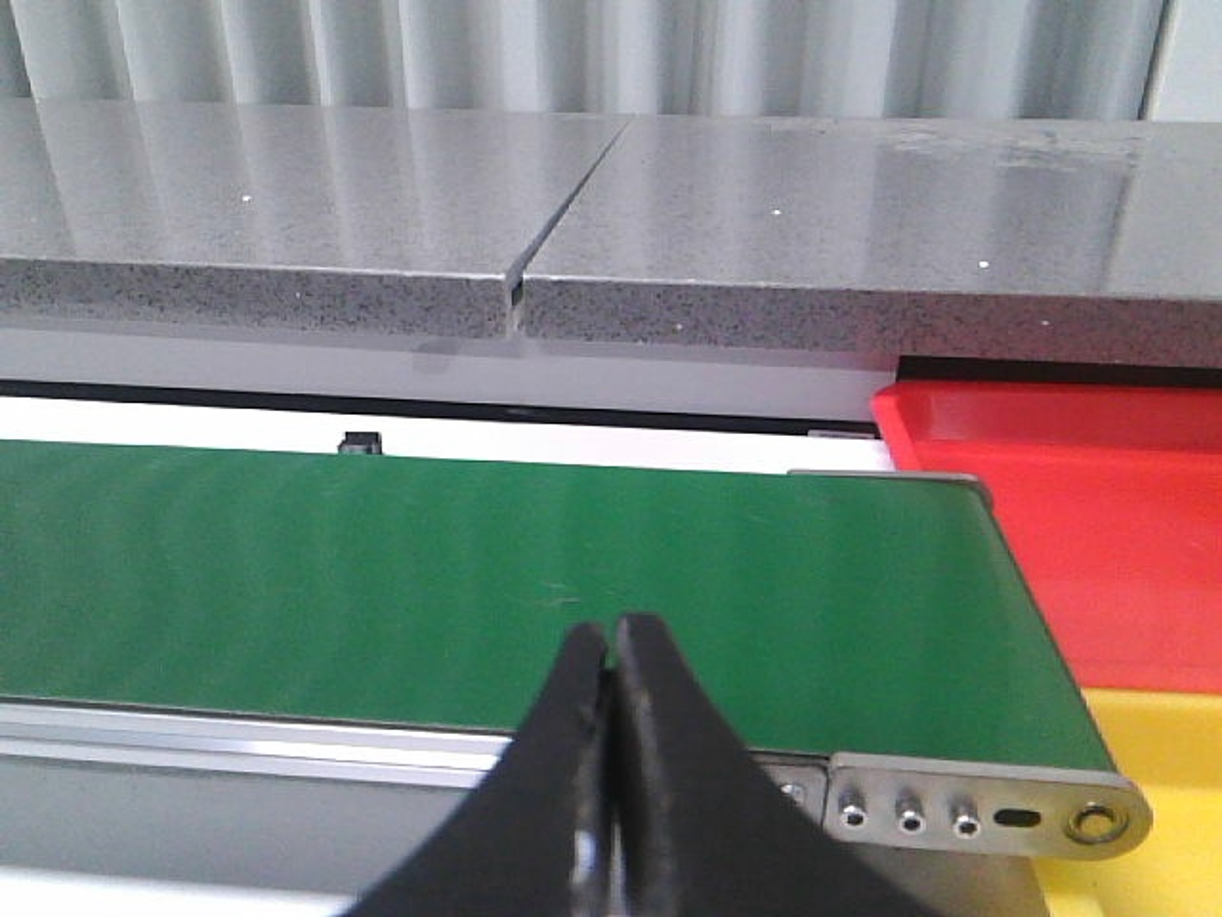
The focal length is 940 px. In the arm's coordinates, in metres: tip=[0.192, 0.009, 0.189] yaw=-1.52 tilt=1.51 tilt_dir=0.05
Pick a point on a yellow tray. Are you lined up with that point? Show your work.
Yellow tray: pixel (1165, 736)
Spot straight below the gripper: below the image
Offset right in the image ≈ 0.189 m
Offset up in the image ≈ 0.161 m
Image right, in the arm's axes = (cos(yaw), sin(yaw)) = (cos(-1.52), sin(-1.52)) = (0.051, -0.999)
Image up, in the arm's axes = (-sin(yaw), cos(yaw)) = (0.999, 0.051)
Move = offset right × image right + offset up × image up = 0.189 × (0.051, -0.999) + 0.161 × (0.999, 0.051) = (0.170, -0.181) m
New position = tip + move = (0.192, 0.009) + (0.170, -0.181) = (0.362, -0.172) m
Distance to move = √(0.170² + (-0.181)²) = 0.248 m
Lined up (within 0.02 m)? 0.248 ≥ 0.02, so no
